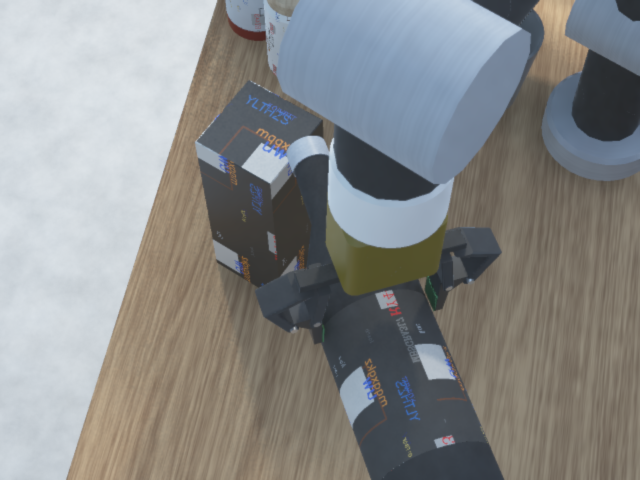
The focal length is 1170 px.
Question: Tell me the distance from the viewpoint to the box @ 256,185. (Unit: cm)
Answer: 88.3 cm.

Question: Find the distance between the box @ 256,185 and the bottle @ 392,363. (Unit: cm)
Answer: 22.1 cm.

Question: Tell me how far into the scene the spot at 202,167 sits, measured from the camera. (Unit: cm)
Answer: 91.5 cm.

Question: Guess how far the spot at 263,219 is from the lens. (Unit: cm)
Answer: 92.3 cm.

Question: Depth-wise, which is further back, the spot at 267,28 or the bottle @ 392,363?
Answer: The spot at 267,28.

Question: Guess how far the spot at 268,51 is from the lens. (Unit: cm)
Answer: 113.6 cm.

